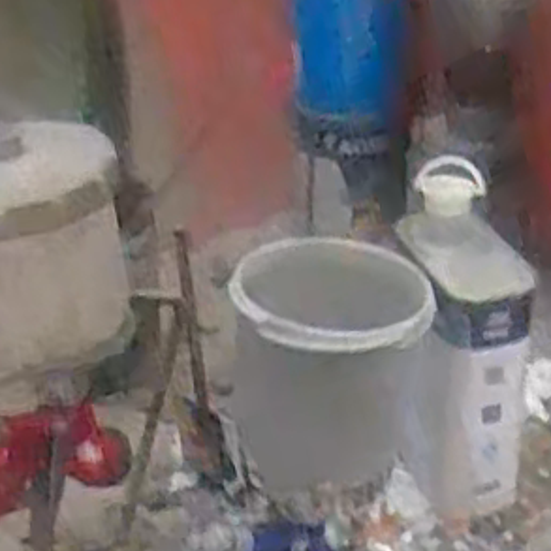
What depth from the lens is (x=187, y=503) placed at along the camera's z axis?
76.5cm

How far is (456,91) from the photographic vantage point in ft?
3.30

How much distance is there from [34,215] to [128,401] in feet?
0.89

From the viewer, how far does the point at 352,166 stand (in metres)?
1.07

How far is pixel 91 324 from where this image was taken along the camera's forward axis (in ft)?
1.94

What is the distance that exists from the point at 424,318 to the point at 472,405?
181 millimetres

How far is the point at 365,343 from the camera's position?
19.34 inches

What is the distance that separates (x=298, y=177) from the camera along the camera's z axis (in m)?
1.07

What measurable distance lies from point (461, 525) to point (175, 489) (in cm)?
20.4

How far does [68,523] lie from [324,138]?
1.479 feet

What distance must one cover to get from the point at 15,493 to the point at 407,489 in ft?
0.89

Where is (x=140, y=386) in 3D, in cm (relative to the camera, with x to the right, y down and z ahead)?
(-9.4, 7.7, 75.7)

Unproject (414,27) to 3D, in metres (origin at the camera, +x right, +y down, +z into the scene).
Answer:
(0.124, -0.220, 0.976)

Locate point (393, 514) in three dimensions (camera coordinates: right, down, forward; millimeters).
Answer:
(82, 165, 737)

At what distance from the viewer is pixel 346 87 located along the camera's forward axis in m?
1.07

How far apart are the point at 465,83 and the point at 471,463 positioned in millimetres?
425

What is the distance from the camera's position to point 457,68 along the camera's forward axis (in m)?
0.99

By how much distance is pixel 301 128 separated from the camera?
1018mm
